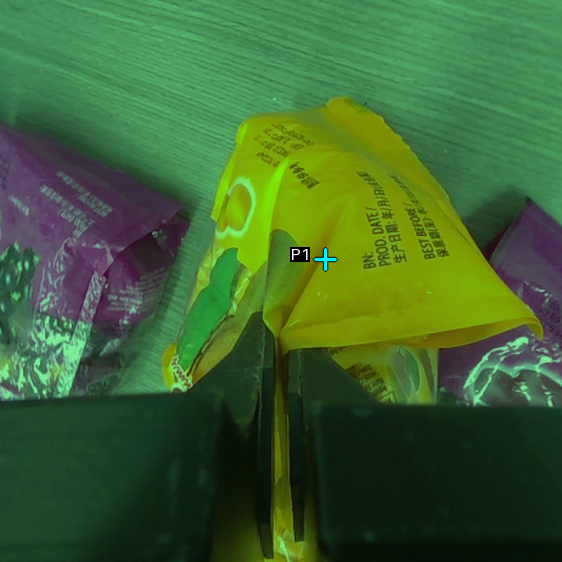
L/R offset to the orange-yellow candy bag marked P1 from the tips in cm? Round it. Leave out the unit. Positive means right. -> 1
